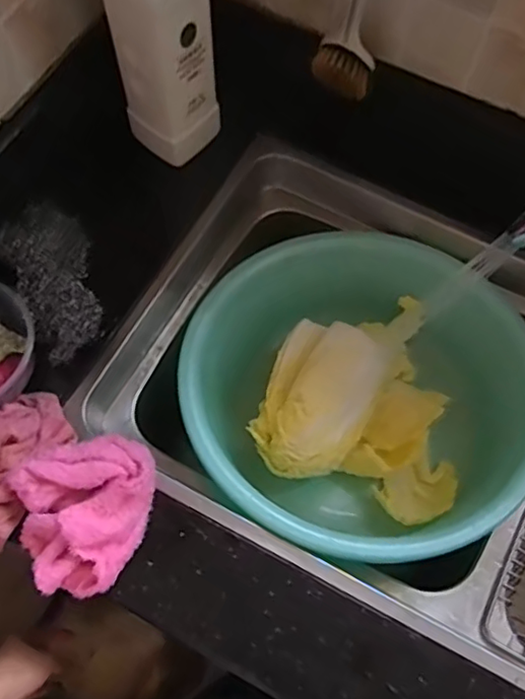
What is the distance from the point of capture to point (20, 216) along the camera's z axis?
0.672 m

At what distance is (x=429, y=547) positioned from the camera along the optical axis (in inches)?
21.50

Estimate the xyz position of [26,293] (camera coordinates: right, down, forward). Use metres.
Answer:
(-0.230, -0.049, 0.618)

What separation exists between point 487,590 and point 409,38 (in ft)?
1.776

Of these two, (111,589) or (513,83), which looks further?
(513,83)

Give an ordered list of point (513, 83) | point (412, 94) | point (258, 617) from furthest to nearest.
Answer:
point (412, 94), point (513, 83), point (258, 617)

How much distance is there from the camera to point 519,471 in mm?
595

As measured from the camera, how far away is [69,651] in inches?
37.57

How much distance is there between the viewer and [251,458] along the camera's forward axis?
2.182ft

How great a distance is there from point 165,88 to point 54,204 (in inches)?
6.71

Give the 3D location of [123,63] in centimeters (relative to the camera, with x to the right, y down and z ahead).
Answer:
(-13.9, -28.0, 66.5)

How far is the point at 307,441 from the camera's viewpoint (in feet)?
2.079

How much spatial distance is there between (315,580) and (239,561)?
0.234ft

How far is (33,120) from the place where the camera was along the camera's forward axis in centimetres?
64.7

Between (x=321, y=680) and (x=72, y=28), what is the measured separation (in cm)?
65.9

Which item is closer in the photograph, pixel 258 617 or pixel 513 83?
pixel 258 617

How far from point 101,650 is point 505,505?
29.43 inches

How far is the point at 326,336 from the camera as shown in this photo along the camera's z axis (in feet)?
2.286

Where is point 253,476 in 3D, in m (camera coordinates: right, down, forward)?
(-0.010, 0.143, 0.665)

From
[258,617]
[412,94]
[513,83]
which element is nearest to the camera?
[258,617]

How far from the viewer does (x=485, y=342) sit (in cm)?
71.0

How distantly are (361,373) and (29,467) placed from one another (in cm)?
35.0
